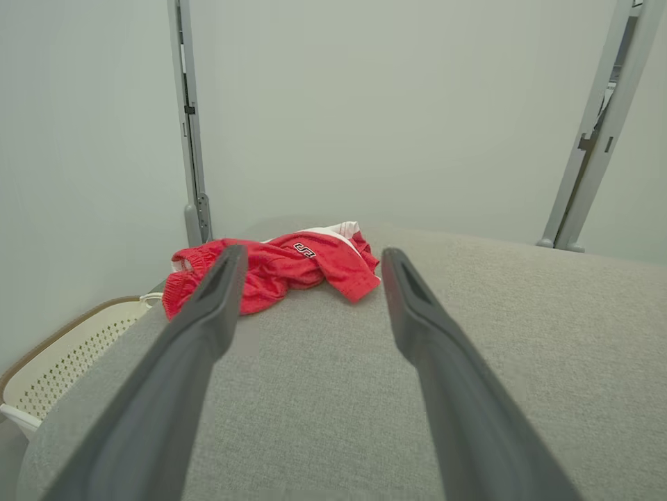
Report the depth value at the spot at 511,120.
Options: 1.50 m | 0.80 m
0.80 m
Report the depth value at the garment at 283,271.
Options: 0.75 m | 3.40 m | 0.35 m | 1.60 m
0.35 m
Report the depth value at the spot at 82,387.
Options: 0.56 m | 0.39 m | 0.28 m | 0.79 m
0.28 m
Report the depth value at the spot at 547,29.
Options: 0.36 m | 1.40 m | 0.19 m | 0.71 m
0.71 m
